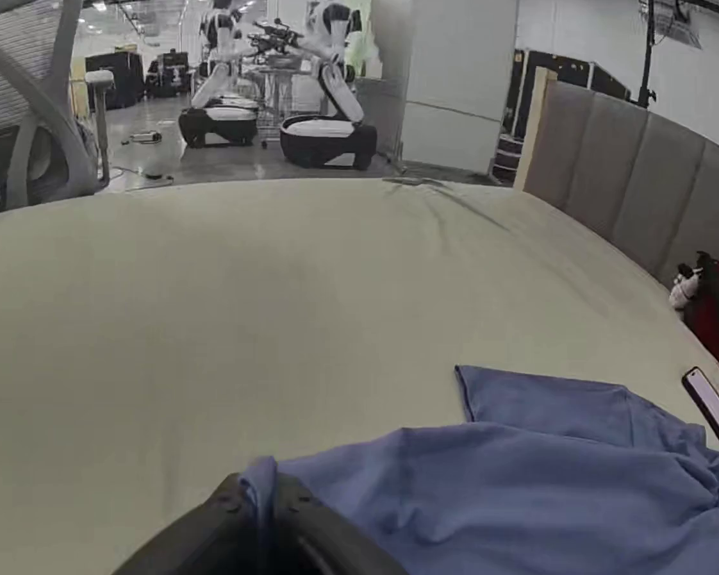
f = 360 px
Q: Point [297, 132] — depth?
A: Point [297, 132] lies at roughly 2.45 metres from the camera.
Q: Say how far point [264, 114] is from point [127, 131].
A: Taking depth into account, point [264, 114] and point [127, 131] are 1.73 metres apart.
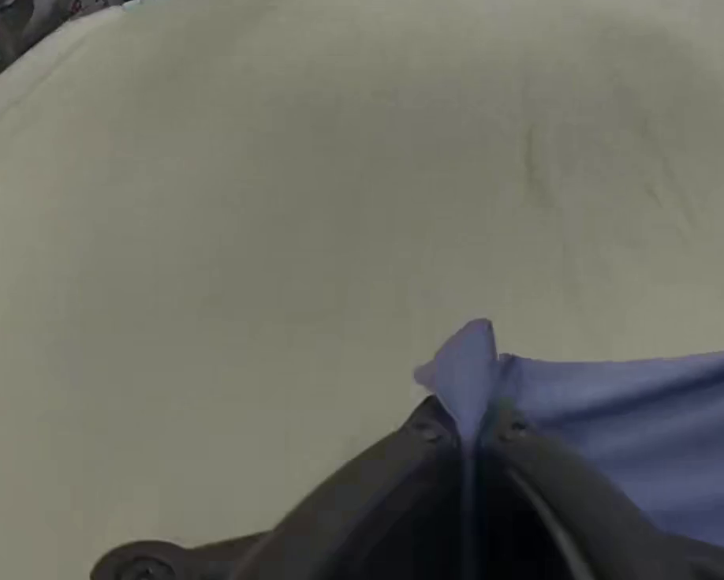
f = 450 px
Q: Point [714, 135] — depth?
A: Point [714, 135] lies at roughly 0.26 metres from the camera.
Q: Say how far point [154, 87] is from point [297, 278].
A: Taking depth into account, point [154, 87] and point [297, 278] are 0.35 metres apart.
